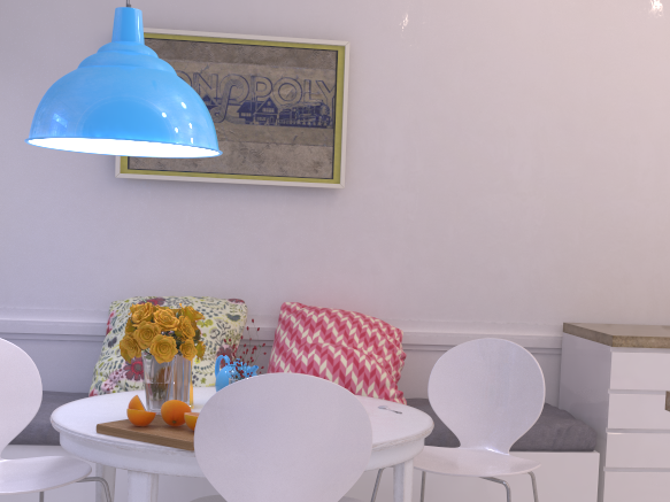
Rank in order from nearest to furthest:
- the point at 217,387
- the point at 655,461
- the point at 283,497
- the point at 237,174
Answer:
1. the point at 283,497
2. the point at 217,387
3. the point at 655,461
4. the point at 237,174

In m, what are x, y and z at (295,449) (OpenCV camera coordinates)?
(-0.09, 0.48, 2.44)

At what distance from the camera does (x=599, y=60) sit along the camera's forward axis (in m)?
4.61

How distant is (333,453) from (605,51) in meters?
2.84

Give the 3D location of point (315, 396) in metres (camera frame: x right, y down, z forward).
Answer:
(-0.05, 0.35, 2.44)

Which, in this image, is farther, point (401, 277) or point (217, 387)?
point (401, 277)

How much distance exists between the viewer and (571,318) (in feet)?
15.1

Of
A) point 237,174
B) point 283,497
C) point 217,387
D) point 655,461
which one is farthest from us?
point 237,174

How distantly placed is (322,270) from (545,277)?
1.02m

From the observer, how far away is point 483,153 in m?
4.57

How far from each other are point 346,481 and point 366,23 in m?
2.56

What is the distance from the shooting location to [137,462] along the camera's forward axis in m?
2.61

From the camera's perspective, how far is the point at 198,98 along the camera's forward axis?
3040 mm

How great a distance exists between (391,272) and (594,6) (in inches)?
59.2

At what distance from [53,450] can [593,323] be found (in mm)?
2390

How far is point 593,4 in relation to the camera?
4.60 meters

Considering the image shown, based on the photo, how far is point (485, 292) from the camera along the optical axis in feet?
15.0

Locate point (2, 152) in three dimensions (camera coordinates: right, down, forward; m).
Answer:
(-1.40, -0.41, 4.42)

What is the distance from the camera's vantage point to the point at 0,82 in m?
4.42

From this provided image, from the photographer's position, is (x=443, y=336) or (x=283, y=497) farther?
(x=443, y=336)

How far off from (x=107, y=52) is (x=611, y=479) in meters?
2.45

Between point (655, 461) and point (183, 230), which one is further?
point (183, 230)

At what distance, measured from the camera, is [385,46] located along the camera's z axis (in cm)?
454
